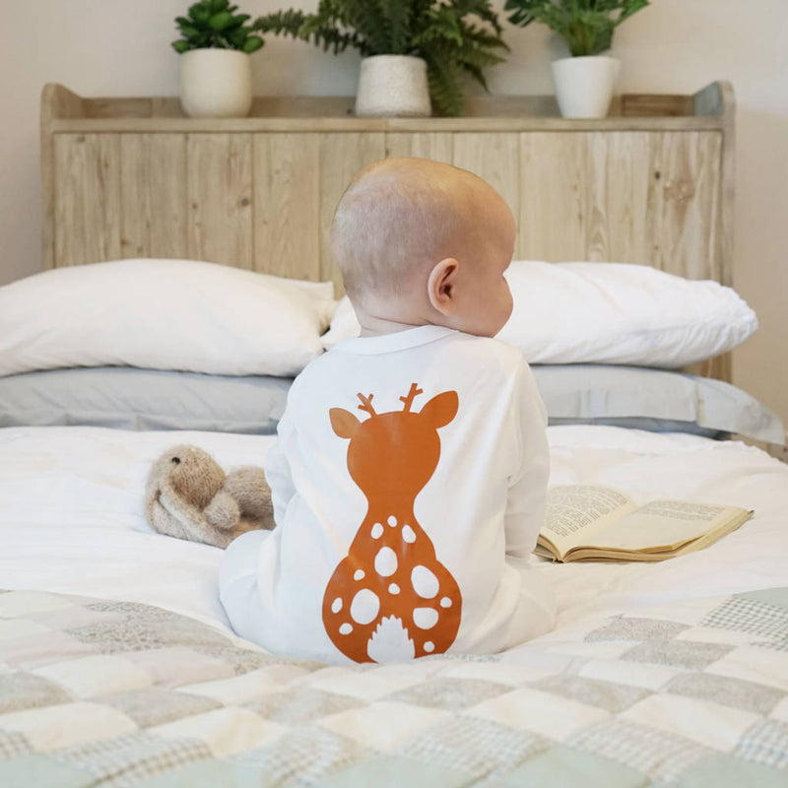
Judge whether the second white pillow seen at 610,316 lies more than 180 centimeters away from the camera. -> yep
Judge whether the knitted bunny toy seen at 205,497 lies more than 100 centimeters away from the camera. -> yep
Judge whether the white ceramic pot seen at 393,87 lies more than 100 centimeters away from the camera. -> yep
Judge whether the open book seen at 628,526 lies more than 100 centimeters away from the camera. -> yep
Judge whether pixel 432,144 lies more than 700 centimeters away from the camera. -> nope
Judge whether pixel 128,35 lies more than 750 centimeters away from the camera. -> nope
